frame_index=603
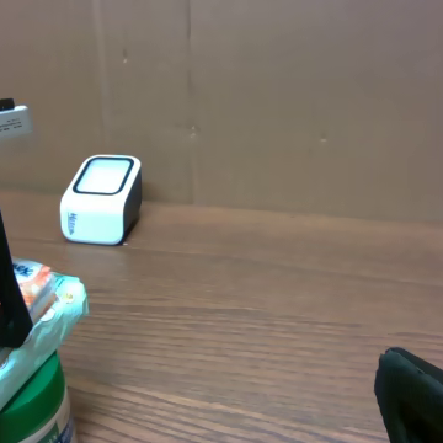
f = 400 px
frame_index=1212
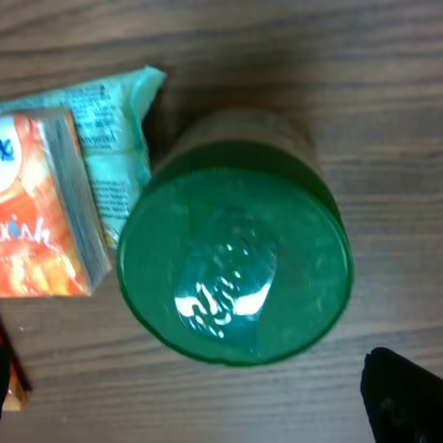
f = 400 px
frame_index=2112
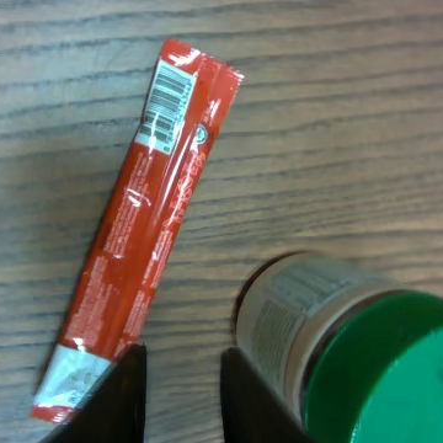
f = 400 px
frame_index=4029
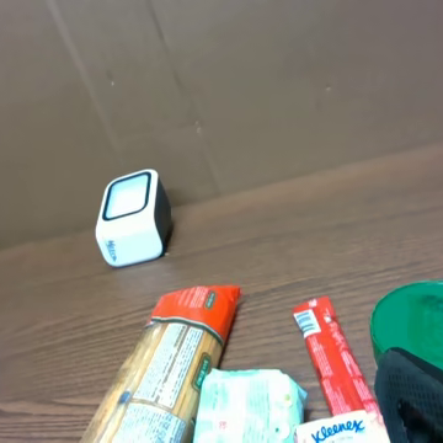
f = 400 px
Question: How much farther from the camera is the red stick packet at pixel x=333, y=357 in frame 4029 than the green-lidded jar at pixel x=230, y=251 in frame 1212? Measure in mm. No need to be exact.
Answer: 186 millimetres

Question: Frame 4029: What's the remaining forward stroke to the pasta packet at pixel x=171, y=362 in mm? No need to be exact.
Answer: 165 millimetres

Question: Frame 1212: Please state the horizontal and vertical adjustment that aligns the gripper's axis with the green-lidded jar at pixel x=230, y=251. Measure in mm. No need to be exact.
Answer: right: 12 millimetres and up: 19 millimetres

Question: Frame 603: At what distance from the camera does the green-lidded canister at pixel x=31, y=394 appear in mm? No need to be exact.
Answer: 210 millimetres

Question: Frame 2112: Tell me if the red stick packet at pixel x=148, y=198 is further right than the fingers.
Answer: no

